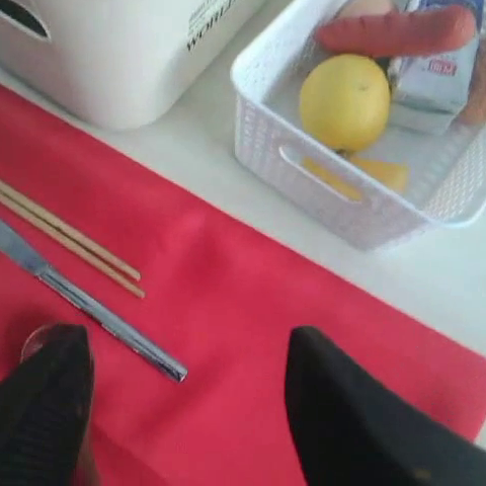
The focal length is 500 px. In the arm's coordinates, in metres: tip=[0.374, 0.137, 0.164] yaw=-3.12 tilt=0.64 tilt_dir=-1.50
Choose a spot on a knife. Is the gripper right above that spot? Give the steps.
Knife: at (58, 282)
Going straight down, the gripper lands at: (192, 365)
Gap right in the picture ~ -0.084 m
Gap up in the picture ~ 0.049 m
Picture right, in the arm's axes = (cos(yaw), sin(yaw)) = (cos(-3.12), sin(-3.12)) = (-1.000, -0.022)
Picture up, in the arm's axes = (-sin(yaw), cos(yaw)) = (0.022, -1.000)
Move = gap right * picture right + gap up * picture up = -0.084 * (-1.000, -0.022) + 0.049 * (0.022, -1.000) = (0.085, -0.047) m
New position = tip + move = (0.374, 0.137) + (0.085, -0.047) = (0.459, 0.090) m
Distance to move = sqrt(0.085**2 + (-0.047)**2) = 0.097 m
Lined up (within 0.02 m)? 0.097 >= 0.02, so no
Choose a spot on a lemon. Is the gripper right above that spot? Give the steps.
Lemon: at (345, 101)
Going straight down, the gripper lands at: (192, 365)
Gap right in the picture ~ 0.091 m
Gap up in the picture ~ 0.155 m
Picture right, in the arm's axes = (cos(yaw), sin(yaw)) = (cos(-3.12), sin(-3.12)) = (-1.000, -0.022)
Picture up, in the arm's axes = (-sin(yaw), cos(yaw)) = (0.022, -1.000)
Move = gap right * picture right + gap up * picture up = 0.091 * (-1.000, -0.022) + 0.155 * (0.022, -1.000) = (-0.088, -0.157) m
New position = tip + move = (0.374, 0.137) + (-0.088, -0.157) = (0.286, -0.020) m
Distance to move = sqrt((-0.088)**2 + (-0.157)**2) = 0.180 m
Lined up (within 0.02 m)? 0.180 >= 0.02, so no
